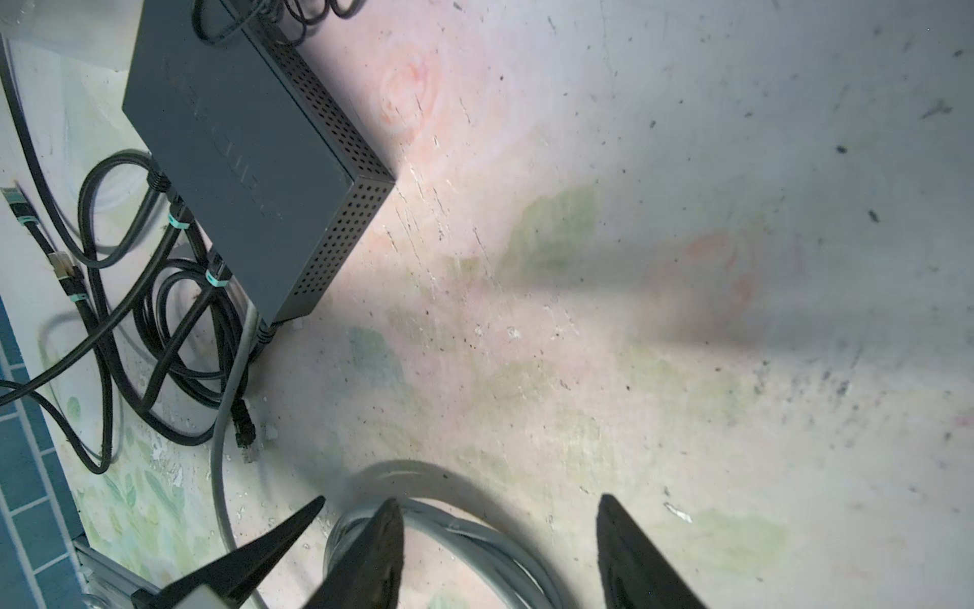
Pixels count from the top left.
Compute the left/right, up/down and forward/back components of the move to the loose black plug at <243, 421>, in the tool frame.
The fingertips will meet the loose black plug at <243, 421> after a gripper-frame move of 17.8 cm left, 8.4 cm down and 12.8 cm forward.

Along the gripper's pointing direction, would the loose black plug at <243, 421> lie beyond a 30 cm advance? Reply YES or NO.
NO

